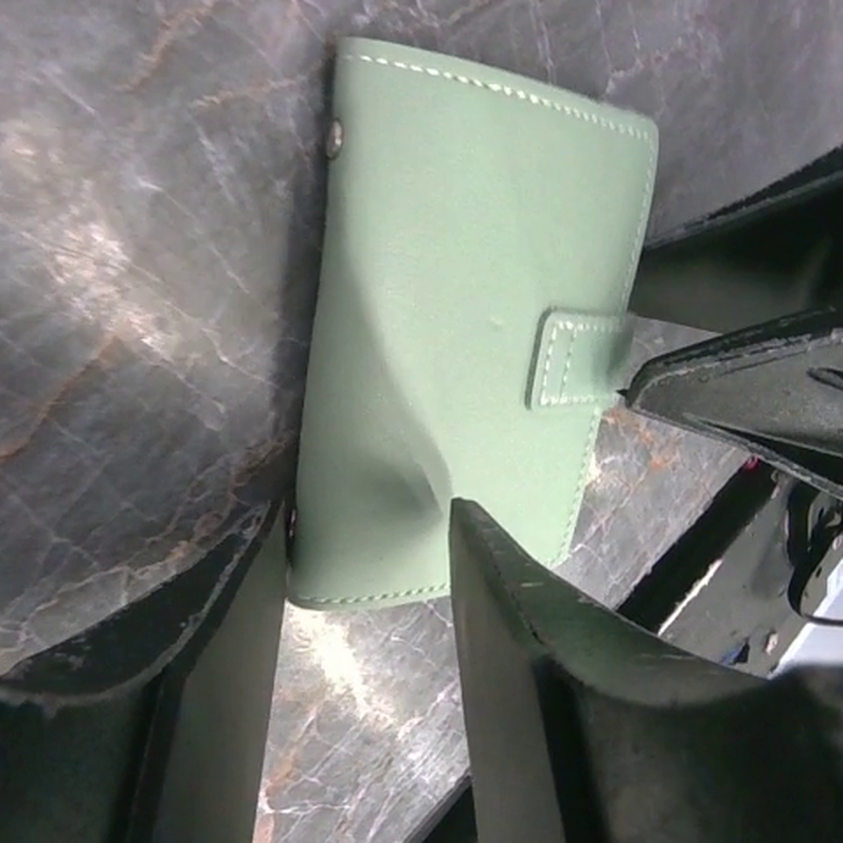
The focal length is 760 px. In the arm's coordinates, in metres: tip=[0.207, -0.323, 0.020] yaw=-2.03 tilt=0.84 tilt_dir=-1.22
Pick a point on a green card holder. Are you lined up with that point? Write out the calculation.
Green card holder: pixel (490, 171)
Where the gripper would land if it went straight down: (362, 516)
Error right in the picture ≈ 0.026 m
Error up in the picture ≈ 0.065 m
Picture right, in the arm's axes = (cos(yaw), sin(yaw)) = (cos(-2.03), sin(-2.03)) = (-0.443, -0.896)
Picture up, in the arm's axes = (-sin(yaw), cos(yaw)) = (0.896, -0.443)
Move = error right · picture right + error up · picture up = 0.026 · (-0.443, -0.896) + 0.065 · (0.896, -0.443) = (0.047, -0.052) m
Goal = tip + move = (0.207, -0.323) + (0.047, -0.052) = (0.254, -0.375) m
Length of the move = √(0.047² + (-0.052)²) = 0.070 m
Lined up (within 0.02 m)? 0.070 ≥ 0.02, so no
